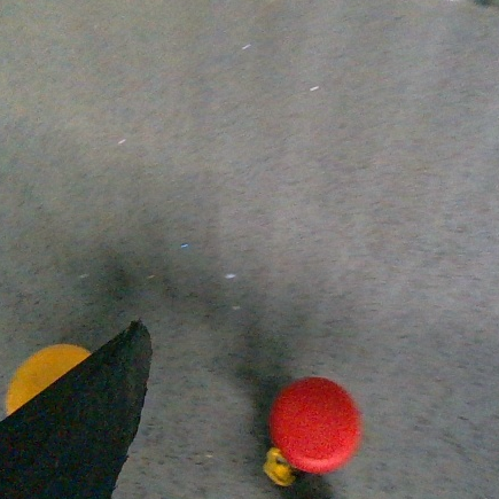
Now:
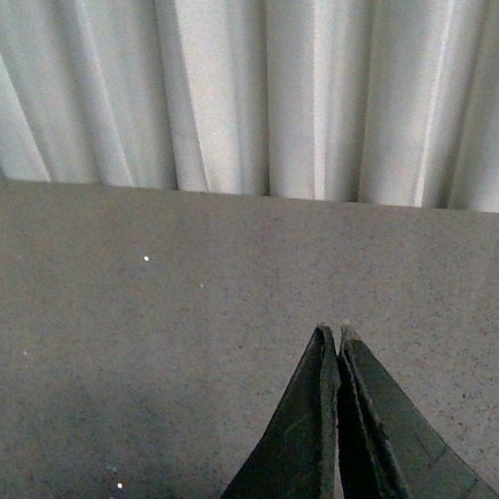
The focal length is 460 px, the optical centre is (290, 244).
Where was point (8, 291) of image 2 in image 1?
[92, 67]
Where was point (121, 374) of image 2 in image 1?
[234, 181]
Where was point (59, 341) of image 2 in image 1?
[159, 134]
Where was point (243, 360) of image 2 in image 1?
[371, 185]
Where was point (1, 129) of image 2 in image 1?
out of view
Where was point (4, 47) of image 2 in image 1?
out of view
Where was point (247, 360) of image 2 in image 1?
[375, 186]
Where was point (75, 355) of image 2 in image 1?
[180, 152]
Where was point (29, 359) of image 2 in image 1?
[129, 150]
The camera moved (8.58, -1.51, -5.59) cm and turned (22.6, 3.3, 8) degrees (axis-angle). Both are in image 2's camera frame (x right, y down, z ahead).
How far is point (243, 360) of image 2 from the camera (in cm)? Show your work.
In image 1: (371, 185)
Lens distortion: small
With the camera's turn undone = (371, 185) rotated by (-22.6, -3.3, -8) degrees = (349, 360)
Parallax in x = 349 - 243 = 106 px
Pixels from centre = 349 - 290 = 59 px
Depth = (focal length * move right - pixels from centre * move ahead) / parallax = (460 * 8.58 - 59 * (-5.59)) / 106 = (3946.8 - (-329.81)) / 106 = 4276.61 / 106 = 40.3 cm
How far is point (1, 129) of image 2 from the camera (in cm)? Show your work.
In image 1: out of view, so can't triangulate
Depth by eye ≈ 63.5 cm
